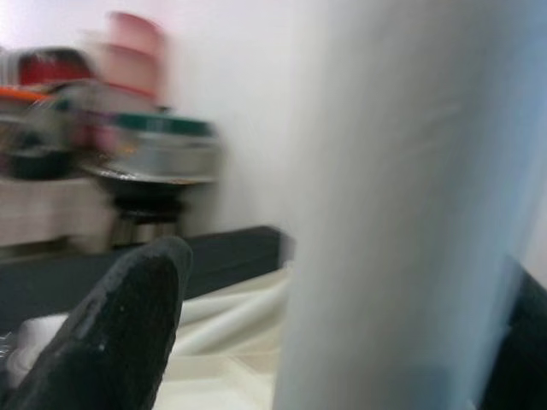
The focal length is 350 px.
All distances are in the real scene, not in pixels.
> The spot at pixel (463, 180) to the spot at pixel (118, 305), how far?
I get 6.9 cm.
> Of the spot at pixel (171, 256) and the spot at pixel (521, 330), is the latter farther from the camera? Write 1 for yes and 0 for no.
0
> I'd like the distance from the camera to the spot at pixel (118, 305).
6.3 cm, roughly.
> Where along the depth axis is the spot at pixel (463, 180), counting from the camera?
Maybe 6.5 cm.
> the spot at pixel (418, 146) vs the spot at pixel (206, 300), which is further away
That's the spot at pixel (206, 300).
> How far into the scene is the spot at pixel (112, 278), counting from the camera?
Estimated at 6.9 cm.
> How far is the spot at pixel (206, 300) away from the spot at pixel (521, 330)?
It comes to 46.5 cm.
